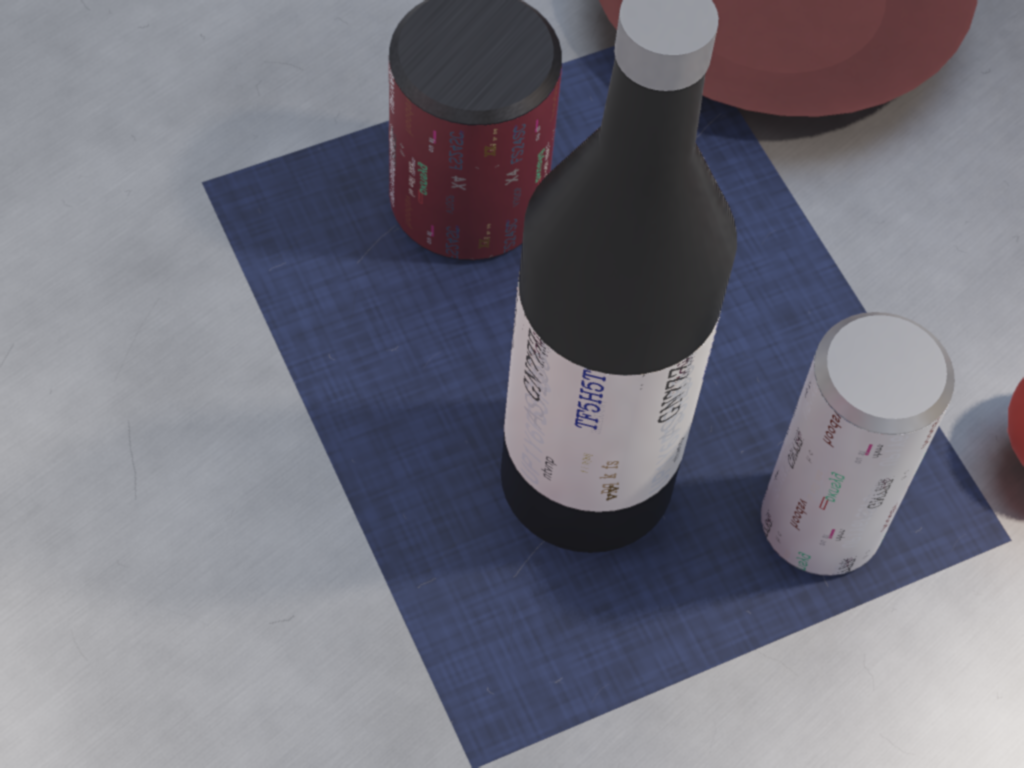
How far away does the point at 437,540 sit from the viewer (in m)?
0.83

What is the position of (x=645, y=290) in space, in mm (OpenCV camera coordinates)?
(45, -32, 664)

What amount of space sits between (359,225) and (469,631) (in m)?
0.21

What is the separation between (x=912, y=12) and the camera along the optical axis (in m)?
0.98

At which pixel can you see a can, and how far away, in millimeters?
[855, 441], 730 millimeters

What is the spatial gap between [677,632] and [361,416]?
16.9 centimetres

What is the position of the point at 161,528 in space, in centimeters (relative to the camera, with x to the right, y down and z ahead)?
(-14.9, 6.1, 82.9)

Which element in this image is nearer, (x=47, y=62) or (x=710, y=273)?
(x=710, y=273)

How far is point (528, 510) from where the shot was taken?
0.82 meters

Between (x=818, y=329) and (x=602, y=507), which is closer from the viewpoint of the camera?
(x=602, y=507)

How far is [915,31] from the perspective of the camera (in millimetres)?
972

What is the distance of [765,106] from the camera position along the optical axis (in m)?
0.93

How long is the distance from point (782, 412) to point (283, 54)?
0.30 m

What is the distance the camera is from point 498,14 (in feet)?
2.75

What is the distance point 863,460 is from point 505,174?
21.1 centimetres

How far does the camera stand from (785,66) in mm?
967

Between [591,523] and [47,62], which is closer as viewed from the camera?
[591,523]

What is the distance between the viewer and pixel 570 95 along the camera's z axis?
956 millimetres
